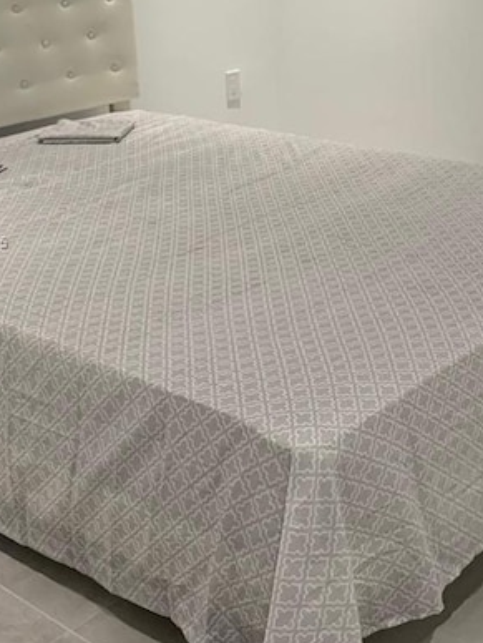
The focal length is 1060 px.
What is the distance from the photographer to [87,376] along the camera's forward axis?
171 cm

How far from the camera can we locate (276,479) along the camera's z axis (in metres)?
1.46

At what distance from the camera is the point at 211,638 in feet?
5.33

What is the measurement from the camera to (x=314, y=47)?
157 inches

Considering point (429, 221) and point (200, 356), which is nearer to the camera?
point (200, 356)

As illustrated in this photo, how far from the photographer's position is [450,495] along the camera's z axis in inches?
65.8

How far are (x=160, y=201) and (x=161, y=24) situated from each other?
1423 mm

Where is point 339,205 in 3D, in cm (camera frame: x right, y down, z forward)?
(22, -27, 240)

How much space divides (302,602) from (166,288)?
0.70m

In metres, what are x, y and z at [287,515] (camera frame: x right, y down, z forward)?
(0.06, 0.26, 1.43)

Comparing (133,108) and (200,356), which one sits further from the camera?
(133,108)

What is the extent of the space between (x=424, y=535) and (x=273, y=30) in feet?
9.46

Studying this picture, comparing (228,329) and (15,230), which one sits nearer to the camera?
(228,329)

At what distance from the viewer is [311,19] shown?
397 centimetres

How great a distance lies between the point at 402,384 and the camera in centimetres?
159

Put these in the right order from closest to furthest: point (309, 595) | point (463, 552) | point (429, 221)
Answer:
point (309, 595), point (463, 552), point (429, 221)

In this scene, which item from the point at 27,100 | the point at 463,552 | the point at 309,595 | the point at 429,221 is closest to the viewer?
the point at 309,595

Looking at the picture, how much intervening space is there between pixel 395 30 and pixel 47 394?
8.01ft

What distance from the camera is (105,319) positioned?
1.83 m

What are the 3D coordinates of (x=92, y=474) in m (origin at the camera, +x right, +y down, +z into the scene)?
(-0.24, 0.24, 1.74)

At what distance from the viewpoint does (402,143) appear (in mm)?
3875

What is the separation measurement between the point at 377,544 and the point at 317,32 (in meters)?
2.82

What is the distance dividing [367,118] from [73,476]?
2.50 metres
